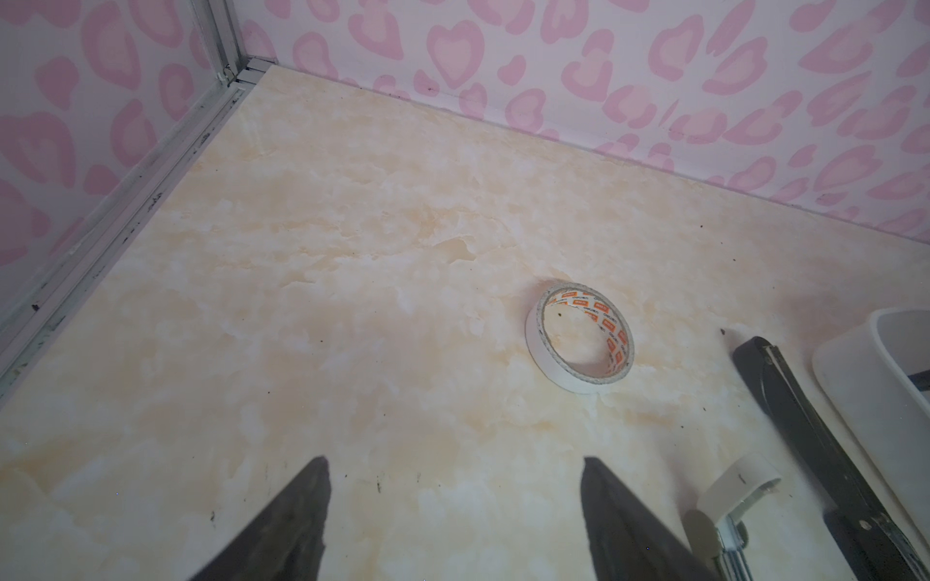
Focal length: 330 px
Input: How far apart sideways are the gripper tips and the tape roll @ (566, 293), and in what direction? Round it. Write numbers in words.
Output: right by eleven centimetres
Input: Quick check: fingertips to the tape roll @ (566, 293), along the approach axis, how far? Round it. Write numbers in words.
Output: twenty-one centimetres
